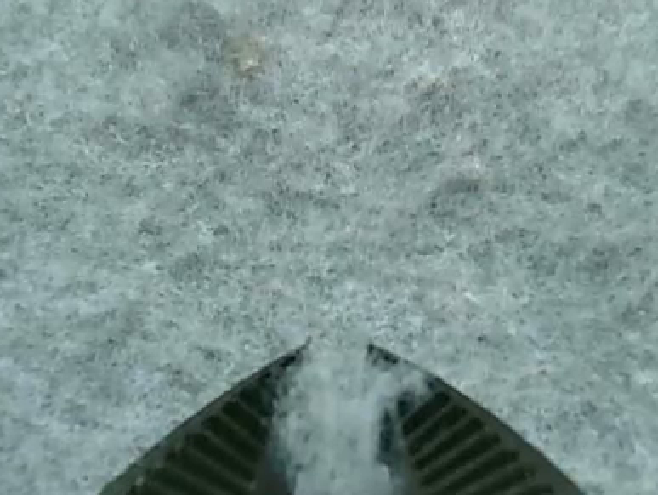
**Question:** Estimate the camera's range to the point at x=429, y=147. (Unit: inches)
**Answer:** 5.4 in

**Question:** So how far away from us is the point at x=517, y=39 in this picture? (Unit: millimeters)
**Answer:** 138 mm

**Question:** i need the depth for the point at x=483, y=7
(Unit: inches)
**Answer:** 5.5 in

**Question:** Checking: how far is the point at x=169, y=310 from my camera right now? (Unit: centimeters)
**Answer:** 13.9 cm

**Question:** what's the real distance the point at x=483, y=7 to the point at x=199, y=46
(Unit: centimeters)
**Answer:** 5.3 cm

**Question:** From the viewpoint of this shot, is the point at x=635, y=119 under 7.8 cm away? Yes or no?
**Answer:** no

